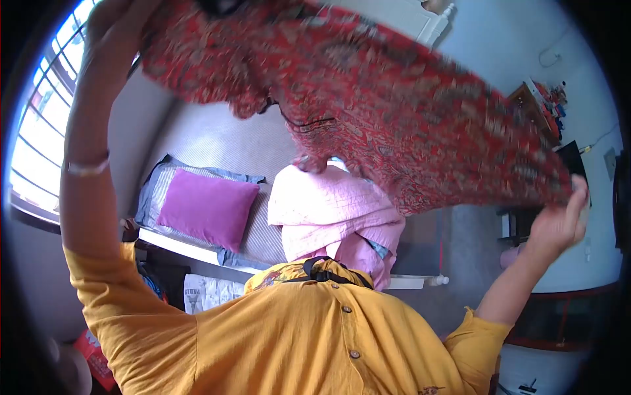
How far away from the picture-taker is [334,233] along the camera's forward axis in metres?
0.660

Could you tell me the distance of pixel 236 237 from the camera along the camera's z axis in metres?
0.701

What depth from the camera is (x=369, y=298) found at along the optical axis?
0.950 feet

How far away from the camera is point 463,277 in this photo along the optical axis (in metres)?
1.394

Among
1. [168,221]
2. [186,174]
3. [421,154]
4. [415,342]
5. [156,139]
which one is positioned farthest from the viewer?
[156,139]

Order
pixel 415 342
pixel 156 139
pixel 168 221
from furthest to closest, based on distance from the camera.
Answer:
1. pixel 156 139
2. pixel 168 221
3. pixel 415 342

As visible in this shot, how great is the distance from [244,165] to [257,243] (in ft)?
1.387

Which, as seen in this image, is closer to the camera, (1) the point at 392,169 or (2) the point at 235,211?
(1) the point at 392,169

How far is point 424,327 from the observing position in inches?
9.13

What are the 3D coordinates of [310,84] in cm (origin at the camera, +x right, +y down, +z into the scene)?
(-1.4, -14.0, 21.6)

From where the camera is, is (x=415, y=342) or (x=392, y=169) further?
(x=392, y=169)

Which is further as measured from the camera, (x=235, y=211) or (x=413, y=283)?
(x=413, y=283)

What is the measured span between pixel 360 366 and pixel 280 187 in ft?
2.303

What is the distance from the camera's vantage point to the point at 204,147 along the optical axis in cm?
96.4

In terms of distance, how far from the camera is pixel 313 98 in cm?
25.1

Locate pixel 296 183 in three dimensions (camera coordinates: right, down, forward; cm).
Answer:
(-9.3, -6.3, 75.5)

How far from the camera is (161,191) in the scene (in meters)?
0.748

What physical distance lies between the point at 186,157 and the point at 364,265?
104.8cm

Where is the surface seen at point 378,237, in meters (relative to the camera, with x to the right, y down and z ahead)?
(0.211, 0.137, 0.721)

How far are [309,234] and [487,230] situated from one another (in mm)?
1852

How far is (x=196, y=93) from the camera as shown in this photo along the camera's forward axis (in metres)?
0.180

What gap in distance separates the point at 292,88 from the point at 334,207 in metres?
0.487

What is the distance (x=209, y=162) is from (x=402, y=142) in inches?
38.17
